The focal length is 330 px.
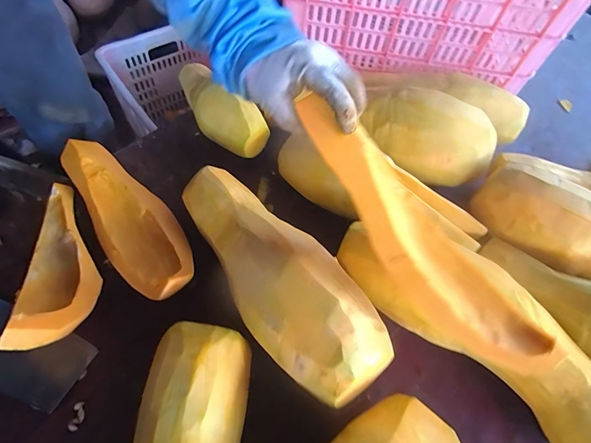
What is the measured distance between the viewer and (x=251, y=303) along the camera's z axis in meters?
0.362

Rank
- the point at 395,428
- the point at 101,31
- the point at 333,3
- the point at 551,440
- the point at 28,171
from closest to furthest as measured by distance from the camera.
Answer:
the point at 395,428, the point at 551,440, the point at 333,3, the point at 28,171, the point at 101,31

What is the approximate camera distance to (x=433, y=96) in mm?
514

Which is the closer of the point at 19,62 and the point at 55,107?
the point at 19,62

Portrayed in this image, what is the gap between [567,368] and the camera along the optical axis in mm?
355

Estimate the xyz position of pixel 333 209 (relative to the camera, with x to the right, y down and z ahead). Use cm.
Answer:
(6.0, -1.9, 51.5)

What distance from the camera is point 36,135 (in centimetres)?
57.9

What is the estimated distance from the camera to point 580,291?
1.334 feet

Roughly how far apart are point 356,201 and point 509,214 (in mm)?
264

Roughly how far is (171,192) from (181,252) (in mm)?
145

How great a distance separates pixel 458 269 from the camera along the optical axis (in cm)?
35.3

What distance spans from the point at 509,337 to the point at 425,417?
0.115 m

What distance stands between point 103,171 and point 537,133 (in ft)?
2.760

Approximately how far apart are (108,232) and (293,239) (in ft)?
0.935

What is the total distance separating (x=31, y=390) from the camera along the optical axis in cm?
39.8

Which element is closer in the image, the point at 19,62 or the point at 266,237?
the point at 266,237

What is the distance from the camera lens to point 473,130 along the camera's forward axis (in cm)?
49.6

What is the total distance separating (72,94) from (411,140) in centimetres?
52.9

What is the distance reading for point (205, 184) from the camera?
0.467 meters

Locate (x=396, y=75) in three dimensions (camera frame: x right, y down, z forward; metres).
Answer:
(0.190, -0.274, 0.622)

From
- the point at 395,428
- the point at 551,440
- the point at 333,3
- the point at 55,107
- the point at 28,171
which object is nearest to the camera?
the point at 395,428

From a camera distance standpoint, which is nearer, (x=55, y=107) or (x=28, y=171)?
(x=55, y=107)

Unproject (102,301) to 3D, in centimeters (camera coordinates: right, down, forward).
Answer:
(-27.0, 11.2, 46.3)
